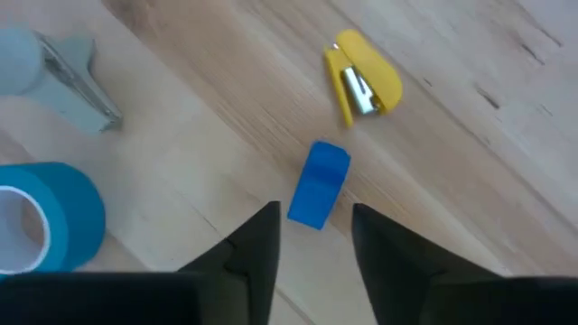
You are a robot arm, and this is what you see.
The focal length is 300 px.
The distance from the fingertips to the blue tape roll at pixel (55, 186) is 12.5 cm.
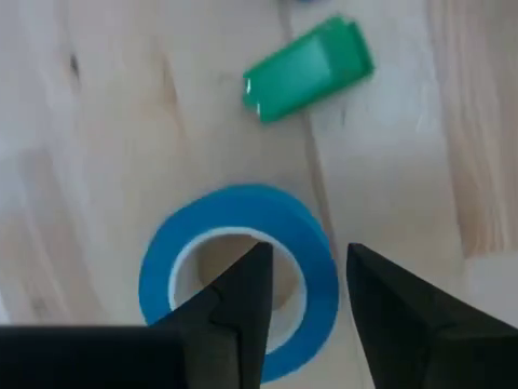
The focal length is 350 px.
The distance from the fingertips to the tape roll is 2.3 cm.
